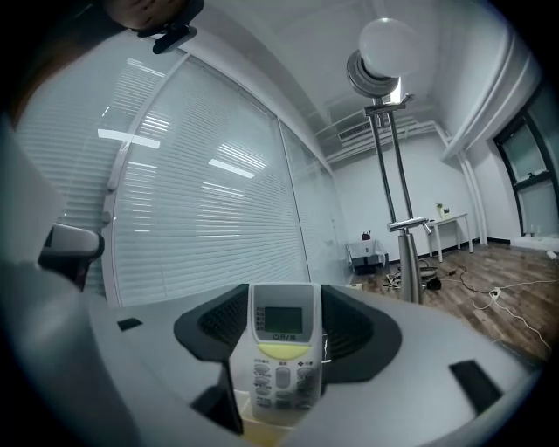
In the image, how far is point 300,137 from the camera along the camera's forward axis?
1.723 metres

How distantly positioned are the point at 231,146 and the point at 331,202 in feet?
6.305

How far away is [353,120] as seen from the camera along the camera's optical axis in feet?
7.996

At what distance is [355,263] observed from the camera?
270.1cm

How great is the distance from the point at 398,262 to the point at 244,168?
3.426 m

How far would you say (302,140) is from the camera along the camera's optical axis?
1.764 metres

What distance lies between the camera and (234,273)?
1.788 ft

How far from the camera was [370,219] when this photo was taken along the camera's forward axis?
272.2cm

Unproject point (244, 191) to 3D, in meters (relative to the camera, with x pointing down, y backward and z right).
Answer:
(-0.168, -0.703, -0.219)

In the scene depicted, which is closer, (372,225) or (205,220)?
(205,220)

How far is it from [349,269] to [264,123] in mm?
2725

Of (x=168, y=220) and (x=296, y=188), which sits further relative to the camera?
(x=296, y=188)

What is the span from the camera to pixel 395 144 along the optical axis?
0.127 metres

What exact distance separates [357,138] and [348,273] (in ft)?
9.341

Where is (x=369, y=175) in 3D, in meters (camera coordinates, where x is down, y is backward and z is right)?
(-1.094, -2.725, 2.041)

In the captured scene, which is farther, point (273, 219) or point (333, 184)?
point (333, 184)

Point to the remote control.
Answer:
[282, 350]

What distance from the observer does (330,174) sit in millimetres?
2933
